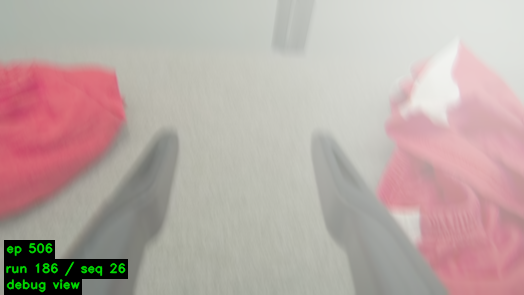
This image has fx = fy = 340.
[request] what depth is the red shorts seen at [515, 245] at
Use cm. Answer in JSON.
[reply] {"value_cm": 20.6}
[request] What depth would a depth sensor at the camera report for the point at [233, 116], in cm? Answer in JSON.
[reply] {"value_cm": 29.5}
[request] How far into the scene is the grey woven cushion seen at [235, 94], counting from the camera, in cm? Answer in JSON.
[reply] {"value_cm": 32.6}
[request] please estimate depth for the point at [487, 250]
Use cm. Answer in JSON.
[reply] {"value_cm": 18.9}
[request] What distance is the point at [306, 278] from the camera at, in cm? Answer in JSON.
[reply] {"value_cm": 19.4}
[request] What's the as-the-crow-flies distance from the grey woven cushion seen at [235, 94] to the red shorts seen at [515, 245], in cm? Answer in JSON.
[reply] {"value_cm": 23.9}
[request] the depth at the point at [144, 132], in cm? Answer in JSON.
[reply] {"value_cm": 26.5}
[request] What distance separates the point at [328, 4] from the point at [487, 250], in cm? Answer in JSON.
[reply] {"value_cm": 62.1}
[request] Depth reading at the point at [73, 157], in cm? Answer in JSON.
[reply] {"value_cm": 20.9}
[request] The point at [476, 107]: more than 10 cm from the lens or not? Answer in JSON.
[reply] {"value": true}
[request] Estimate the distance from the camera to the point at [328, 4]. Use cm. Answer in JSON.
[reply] {"value_cm": 69.5}
